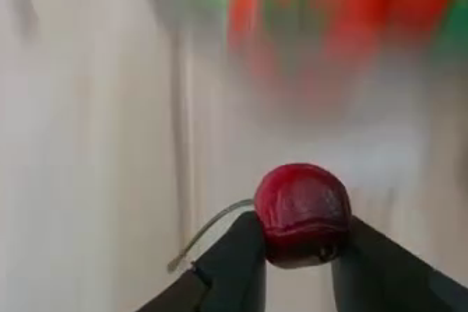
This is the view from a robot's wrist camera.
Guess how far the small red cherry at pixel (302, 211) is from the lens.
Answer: 9.4 cm
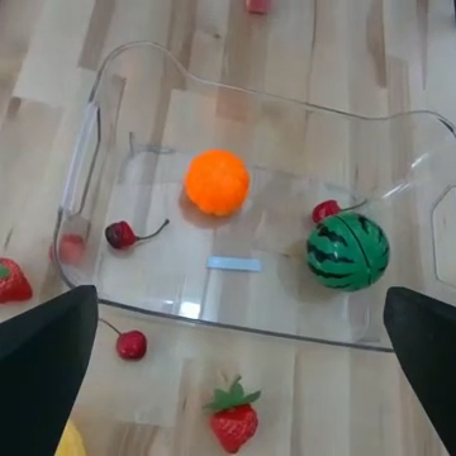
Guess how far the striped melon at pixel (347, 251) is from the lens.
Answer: 30.1 cm
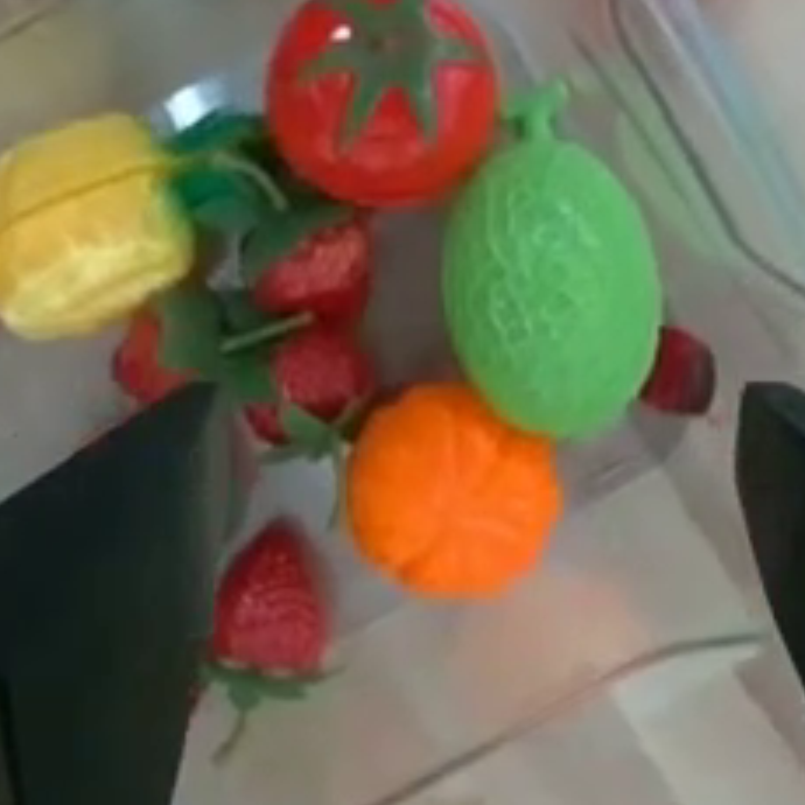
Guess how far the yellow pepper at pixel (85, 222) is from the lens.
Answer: 26.1 cm
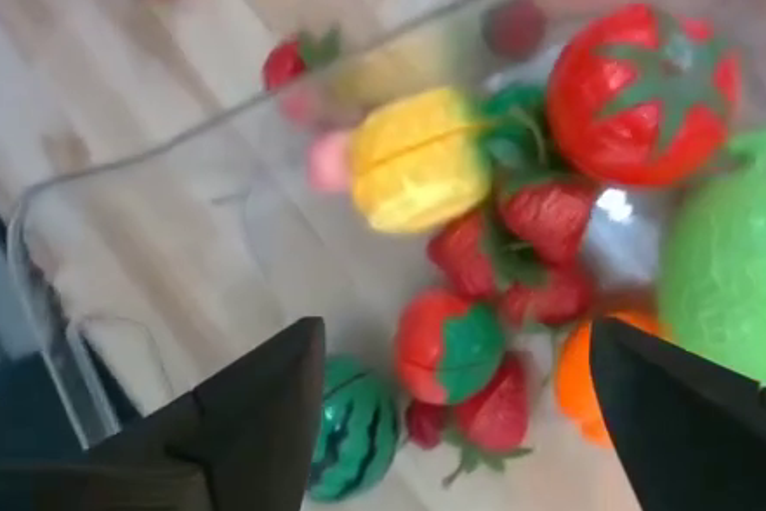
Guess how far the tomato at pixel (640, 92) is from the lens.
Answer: 15.7 cm
